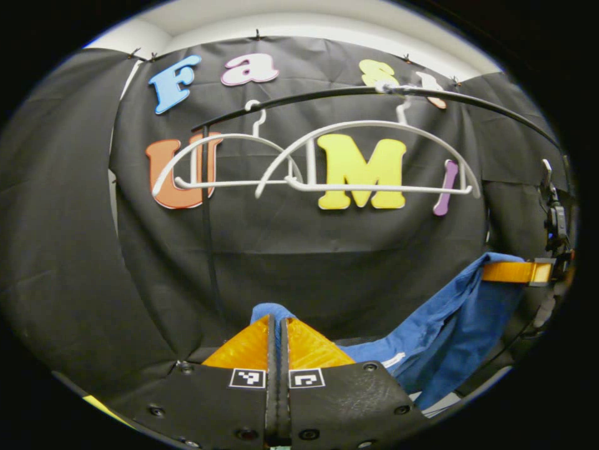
Need depth of the dark rail at pixel (355, 91) from the camera.
Options: 22 centimeters | 11 centimeters | 16 centimeters | 32 centimeters
22 centimeters
How far is the dark rail at pixel (355, 91) away from the surface at (313, 198)?
Options: 77 centimeters | 43 centimeters
43 centimeters
Could you work out the distance between the surface at (394, 239) and the surface at (173, 92)?
Options: 50 centimeters | 23 centimeters | 107 centimeters | 11 centimeters
107 centimeters
Let me know the depth of the surface at (173, 92).
Options: 68 centimeters | 34 centimeters | 24 centimeters | 48 centimeters
48 centimeters
For this image, determine the depth of the surface at (370, 328).
Options: 79 centimeters | 275 centimeters | 513 centimeters | 148 centimeters
79 centimeters
What's the distance to the surface at (394, 239) from the camera position?
Options: 69 centimeters | 33 centimeters
69 centimeters
